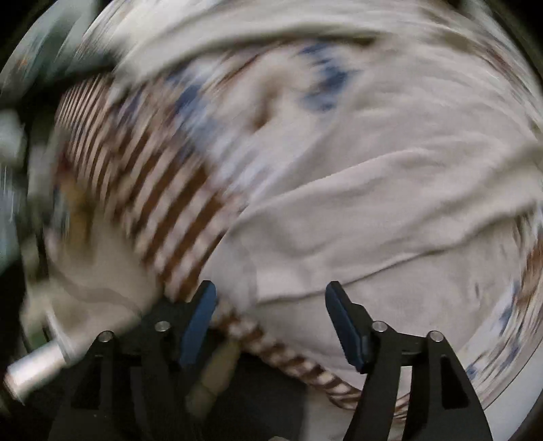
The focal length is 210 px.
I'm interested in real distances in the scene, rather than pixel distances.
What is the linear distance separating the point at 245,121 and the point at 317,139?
0.072 metres

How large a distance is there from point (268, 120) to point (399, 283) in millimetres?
206

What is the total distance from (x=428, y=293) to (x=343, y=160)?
16.7 centimetres

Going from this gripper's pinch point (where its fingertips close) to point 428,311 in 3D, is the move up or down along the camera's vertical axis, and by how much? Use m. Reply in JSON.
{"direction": "down", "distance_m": 0.054}

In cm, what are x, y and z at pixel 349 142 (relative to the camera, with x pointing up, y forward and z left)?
(8.2, 17.5, -7.5)

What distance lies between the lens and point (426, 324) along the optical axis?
0.174 meters

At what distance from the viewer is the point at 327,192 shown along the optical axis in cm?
17.3

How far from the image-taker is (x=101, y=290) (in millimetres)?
352

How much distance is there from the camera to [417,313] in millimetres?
176

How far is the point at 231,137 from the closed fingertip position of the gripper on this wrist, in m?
0.146

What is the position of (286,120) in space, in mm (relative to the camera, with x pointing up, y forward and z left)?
(103, 177, -16)

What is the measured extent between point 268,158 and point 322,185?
0.055 m

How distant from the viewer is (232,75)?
0.179 metres

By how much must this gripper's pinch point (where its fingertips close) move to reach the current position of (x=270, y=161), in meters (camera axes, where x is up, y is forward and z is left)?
(0.099, 0.055, 0.000)

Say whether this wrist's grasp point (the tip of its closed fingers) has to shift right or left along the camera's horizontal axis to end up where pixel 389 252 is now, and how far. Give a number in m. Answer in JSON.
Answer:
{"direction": "right", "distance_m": 0.112}

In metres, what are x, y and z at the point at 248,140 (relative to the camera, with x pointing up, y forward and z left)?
(0.085, 0.185, 0.020)

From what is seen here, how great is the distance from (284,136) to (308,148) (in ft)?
0.079

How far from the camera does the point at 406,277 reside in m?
0.176

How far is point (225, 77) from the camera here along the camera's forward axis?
18.1cm

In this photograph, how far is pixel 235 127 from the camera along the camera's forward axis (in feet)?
0.610

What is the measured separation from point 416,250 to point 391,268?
0.032 meters

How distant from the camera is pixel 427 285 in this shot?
0.561 ft
